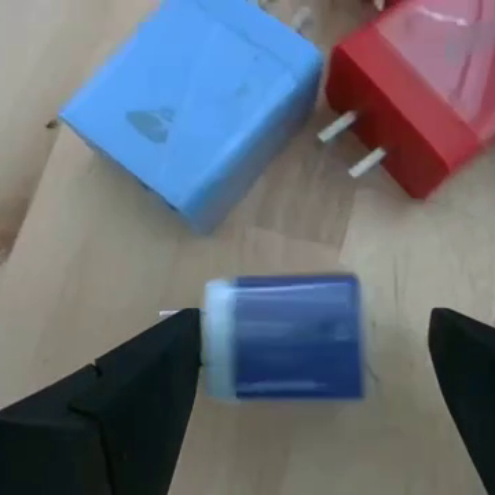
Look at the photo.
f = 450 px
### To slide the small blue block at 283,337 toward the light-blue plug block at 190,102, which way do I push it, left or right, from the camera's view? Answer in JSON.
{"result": "left"}

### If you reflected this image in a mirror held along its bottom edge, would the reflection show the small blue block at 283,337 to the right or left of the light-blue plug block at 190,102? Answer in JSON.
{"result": "right"}

